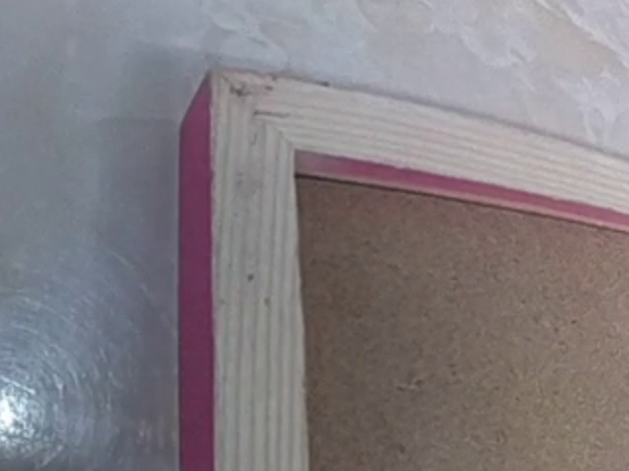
**Question:** How far off is the spot at 113,367 from whoever took this picture? Say it as you would aloud.
**Answer:** Eleven centimetres

**Question:** What's the depth to the spot at 334,152? Say it as you would aloud.
**Answer:** Thirteen centimetres

**Question:** i need the depth for the spot at 422,231
Say it as you would aloud.
**Answer:** Thirteen centimetres

**Question:** Who is nearer to the camera, the spot at 509,296 or the spot at 247,172?
**Answer:** The spot at 247,172

**Question:** So how far away from us is the spot at 227,399 in this picture? Say it as you would aloud.
**Answer:** Ten centimetres

**Question:** Give me the range from the camera to the spot at 304,341. Say it as you would aloud.
**Answer:** Eleven centimetres

